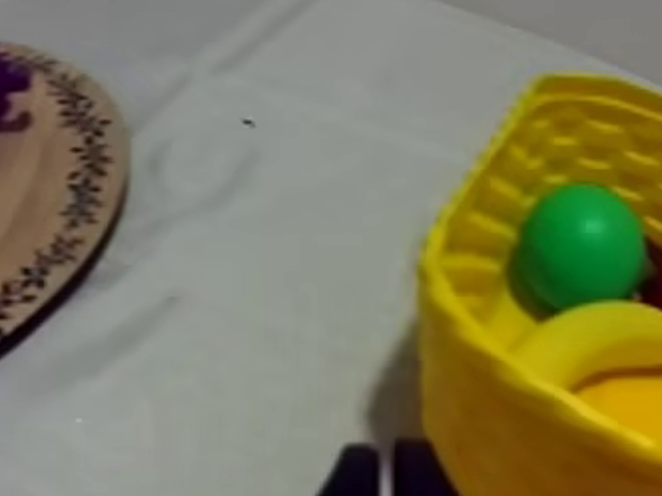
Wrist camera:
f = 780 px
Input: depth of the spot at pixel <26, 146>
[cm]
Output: about 41.0 cm
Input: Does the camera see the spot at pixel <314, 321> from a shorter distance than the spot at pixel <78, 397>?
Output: no
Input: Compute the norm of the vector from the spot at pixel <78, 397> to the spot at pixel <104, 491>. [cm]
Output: about 4.5 cm
